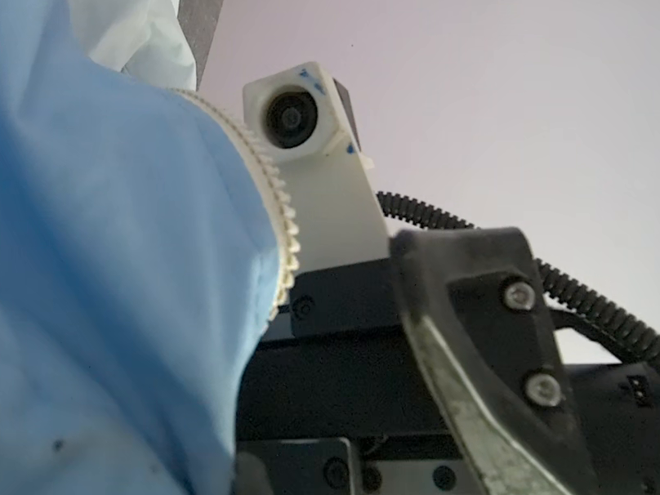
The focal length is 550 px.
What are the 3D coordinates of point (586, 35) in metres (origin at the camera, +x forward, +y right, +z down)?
(0.794, 0.321, -0.263)

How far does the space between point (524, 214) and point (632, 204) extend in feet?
0.397

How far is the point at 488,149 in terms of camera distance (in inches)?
31.12

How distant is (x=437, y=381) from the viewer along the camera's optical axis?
13.4cm

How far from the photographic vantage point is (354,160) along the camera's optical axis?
17.5 centimetres

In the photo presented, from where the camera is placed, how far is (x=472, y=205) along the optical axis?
790mm

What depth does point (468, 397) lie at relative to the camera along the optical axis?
0.434 ft

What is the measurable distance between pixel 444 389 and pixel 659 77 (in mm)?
794

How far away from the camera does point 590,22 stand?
795 millimetres

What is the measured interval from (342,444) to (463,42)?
28.92 inches

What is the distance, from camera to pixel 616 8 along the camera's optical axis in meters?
0.795

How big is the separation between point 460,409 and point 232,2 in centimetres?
77.7

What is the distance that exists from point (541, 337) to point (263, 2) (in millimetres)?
754

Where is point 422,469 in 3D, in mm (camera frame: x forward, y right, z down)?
(152, 20, 50)

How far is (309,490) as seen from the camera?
0.150 meters

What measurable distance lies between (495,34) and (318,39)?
23.2cm

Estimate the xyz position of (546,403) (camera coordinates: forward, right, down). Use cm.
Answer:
(14.4, 4.6, 3.1)

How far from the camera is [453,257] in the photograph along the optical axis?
152mm
